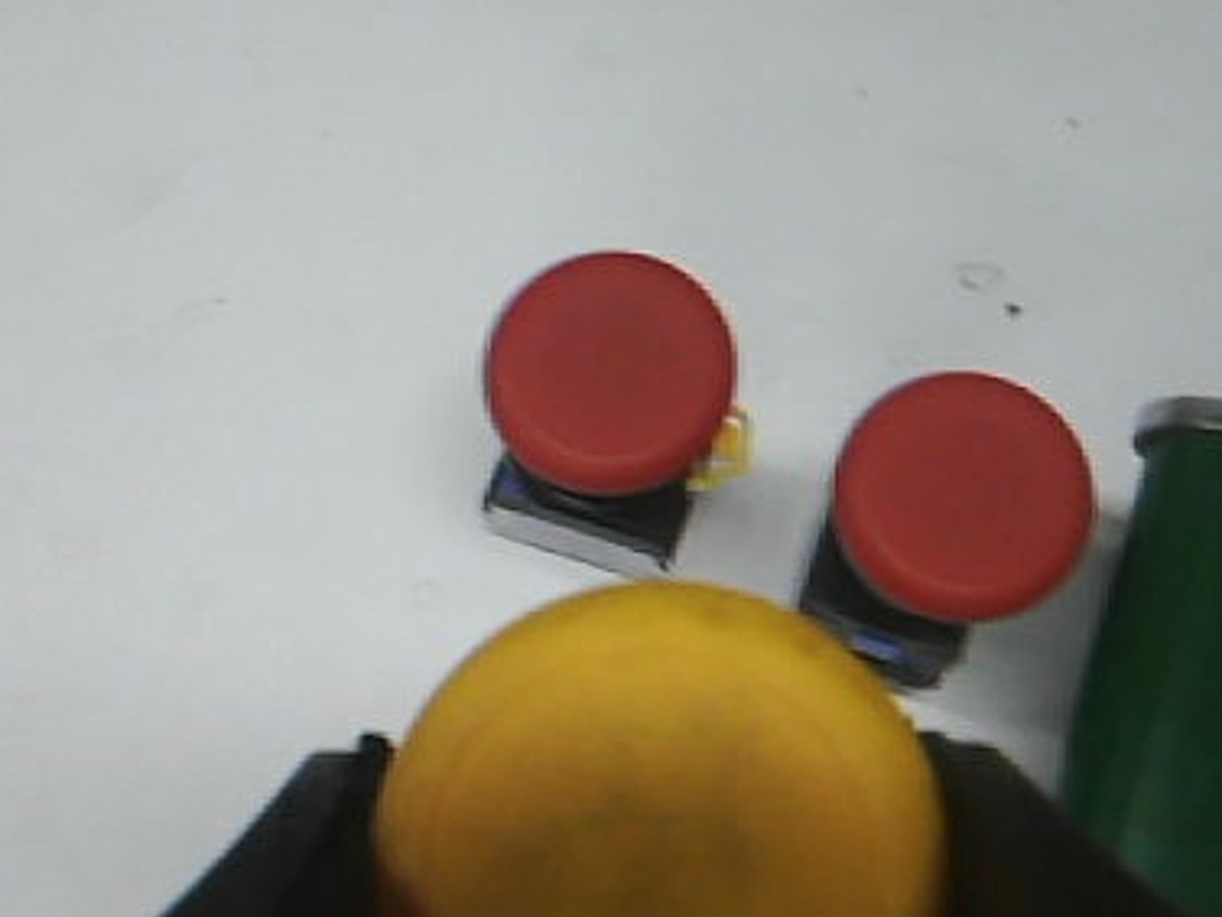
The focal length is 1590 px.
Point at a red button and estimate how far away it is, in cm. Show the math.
Pixel: (609, 372)
Opposite edges: (485, 375), (732, 375)
Apparent size = 732 - 485 = 247 px
Real size ~ 3.7 cm
Distance = focal length * real size / apparent size = 1590 * 3.7 / 247 = 23.8 cm
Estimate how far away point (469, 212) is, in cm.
32.3
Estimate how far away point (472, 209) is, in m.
0.323
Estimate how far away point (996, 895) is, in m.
0.101
